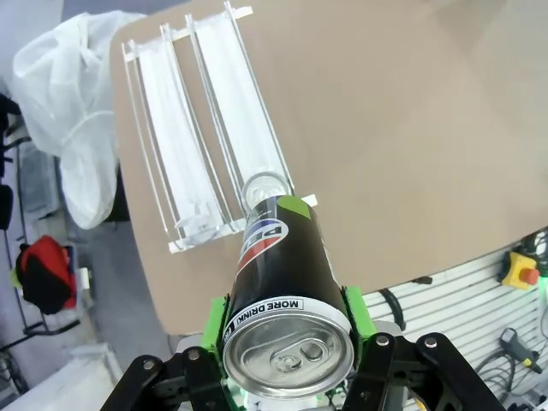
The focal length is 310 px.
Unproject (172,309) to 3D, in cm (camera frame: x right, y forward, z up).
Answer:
(-18.4, 49.2, -15.0)

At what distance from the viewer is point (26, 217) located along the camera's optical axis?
1309 millimetres

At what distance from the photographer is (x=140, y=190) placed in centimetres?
48.5

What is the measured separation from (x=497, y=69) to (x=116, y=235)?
64.68 inches

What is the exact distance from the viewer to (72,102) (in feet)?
2.462

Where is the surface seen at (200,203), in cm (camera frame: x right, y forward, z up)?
(-12.7, 48.1, 2.9)

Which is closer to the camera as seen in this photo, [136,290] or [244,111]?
[244,111]

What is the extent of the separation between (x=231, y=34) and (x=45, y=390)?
1648mm

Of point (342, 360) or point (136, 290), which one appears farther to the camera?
point (136, 290)

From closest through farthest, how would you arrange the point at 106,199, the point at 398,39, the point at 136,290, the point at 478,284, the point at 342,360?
the point at 342,360
the point at 398,39
the point at 478,284
the point at 106,199
the point at 136,290

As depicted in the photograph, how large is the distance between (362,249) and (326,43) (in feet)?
1.179

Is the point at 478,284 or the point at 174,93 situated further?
the point at 478,284

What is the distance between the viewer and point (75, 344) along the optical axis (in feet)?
4.768

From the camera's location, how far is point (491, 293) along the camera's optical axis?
624 mm

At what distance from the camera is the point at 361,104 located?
1.566ft

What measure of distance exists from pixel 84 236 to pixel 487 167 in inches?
68.14

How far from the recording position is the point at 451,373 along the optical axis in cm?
8.1

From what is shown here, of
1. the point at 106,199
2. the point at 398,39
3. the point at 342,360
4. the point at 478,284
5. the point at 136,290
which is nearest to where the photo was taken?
the point at 342,360

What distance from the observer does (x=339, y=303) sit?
0.392 ft

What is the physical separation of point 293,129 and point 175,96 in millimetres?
210

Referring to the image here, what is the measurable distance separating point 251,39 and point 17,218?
67.66 inches

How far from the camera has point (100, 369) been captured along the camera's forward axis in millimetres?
1383

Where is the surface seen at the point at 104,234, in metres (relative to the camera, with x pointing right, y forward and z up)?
(-0.914, 1.427, -0.066)
